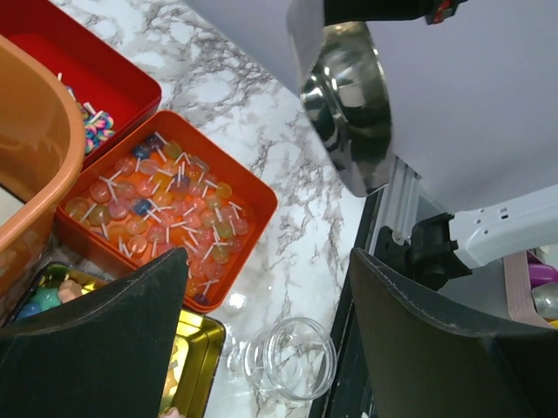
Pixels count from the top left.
Relative to the jaws, the side-to-side position of the orange bin at x=253, y=195 is 3.1 centimeters to the left.
In this image, the depth of the orange bin at x=253, y=195 is roughly 45.7 centimeters.
